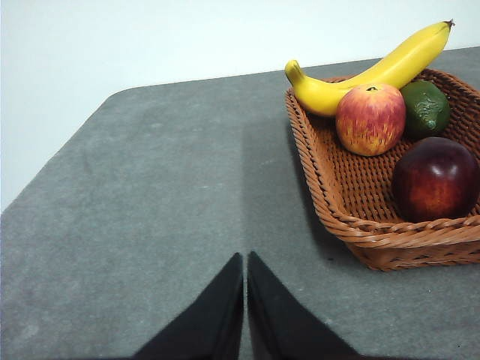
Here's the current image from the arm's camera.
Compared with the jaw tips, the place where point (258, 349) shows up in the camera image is lower.
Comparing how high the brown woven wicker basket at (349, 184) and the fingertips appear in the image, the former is higher.
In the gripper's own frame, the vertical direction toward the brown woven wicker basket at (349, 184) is down.
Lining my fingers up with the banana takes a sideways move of 0.081 meters to the right.
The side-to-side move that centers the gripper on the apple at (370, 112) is 0.120 meters to the right.
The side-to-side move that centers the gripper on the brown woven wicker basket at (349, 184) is 0.099 meters to the right.
